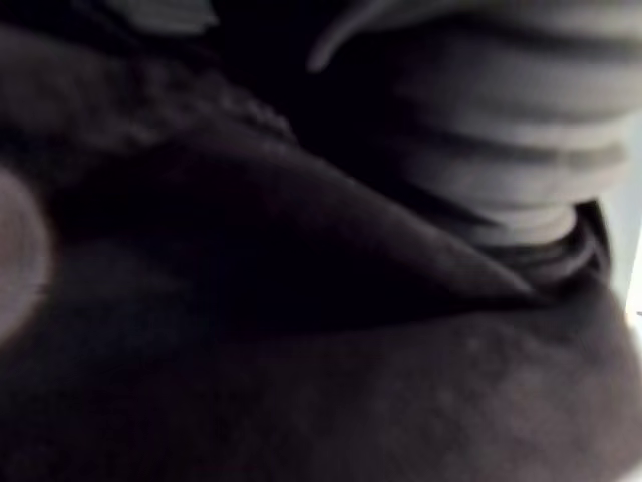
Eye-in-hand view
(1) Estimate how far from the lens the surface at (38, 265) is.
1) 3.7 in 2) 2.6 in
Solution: 2) 2.6 in
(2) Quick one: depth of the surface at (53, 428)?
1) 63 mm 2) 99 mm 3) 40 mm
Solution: 1) 63 mm
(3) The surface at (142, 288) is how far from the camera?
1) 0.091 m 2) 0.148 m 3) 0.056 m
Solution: 1) 0.091 m
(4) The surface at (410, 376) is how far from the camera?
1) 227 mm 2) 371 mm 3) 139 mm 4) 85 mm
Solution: 4) 85 mm
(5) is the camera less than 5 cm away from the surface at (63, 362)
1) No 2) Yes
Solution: 1) No
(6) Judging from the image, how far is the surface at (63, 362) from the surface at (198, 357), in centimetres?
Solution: 3.1 cm
